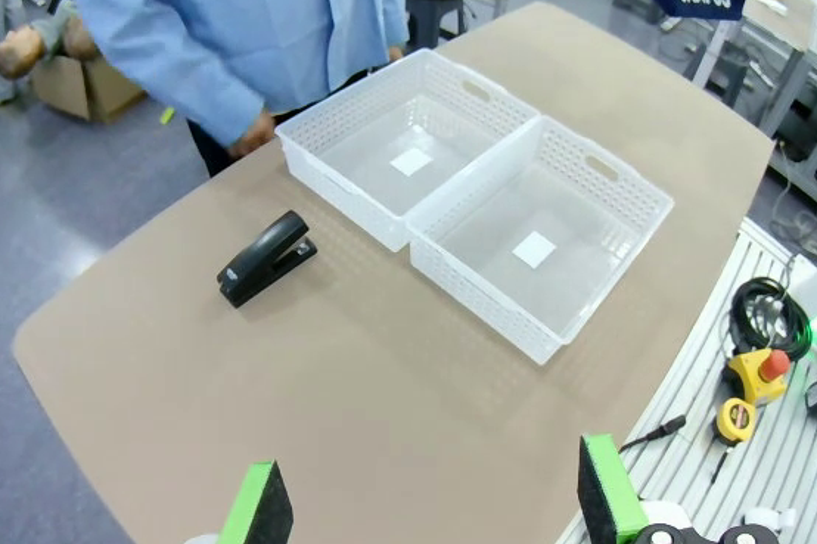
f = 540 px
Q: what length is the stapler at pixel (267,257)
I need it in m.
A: 0.116 m
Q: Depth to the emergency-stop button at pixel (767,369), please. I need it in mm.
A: 643 mm
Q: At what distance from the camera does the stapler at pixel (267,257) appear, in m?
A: 0.561 m
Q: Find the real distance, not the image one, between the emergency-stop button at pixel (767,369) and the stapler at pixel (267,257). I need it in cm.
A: 69.9 cm
